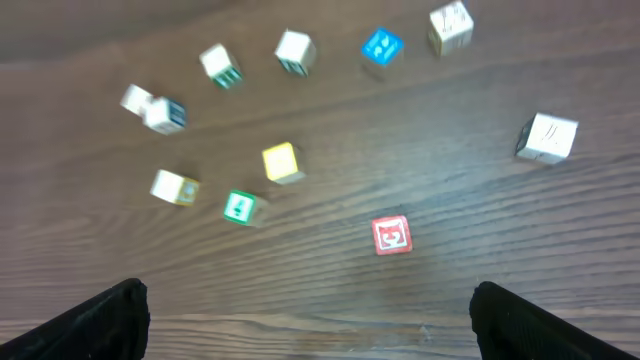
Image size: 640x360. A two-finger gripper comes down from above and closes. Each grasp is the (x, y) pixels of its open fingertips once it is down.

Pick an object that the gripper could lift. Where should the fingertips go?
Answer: [[151, 134], [169, 94]]

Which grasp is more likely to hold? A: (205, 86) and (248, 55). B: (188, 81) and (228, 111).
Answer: A

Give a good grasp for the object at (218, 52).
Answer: [[209, 82], [245, 59]]

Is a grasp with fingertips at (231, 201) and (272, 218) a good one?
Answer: Yes

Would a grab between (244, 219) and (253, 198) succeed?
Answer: No

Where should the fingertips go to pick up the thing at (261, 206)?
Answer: [[241, 229], [260, 189]]

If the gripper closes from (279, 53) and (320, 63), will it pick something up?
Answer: Yes

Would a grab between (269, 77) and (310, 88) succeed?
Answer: No

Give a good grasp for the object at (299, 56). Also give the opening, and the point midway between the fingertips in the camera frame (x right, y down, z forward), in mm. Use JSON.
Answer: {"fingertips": [[289, 82], [316, 37]], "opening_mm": 59, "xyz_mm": [-15, -131, 358]}

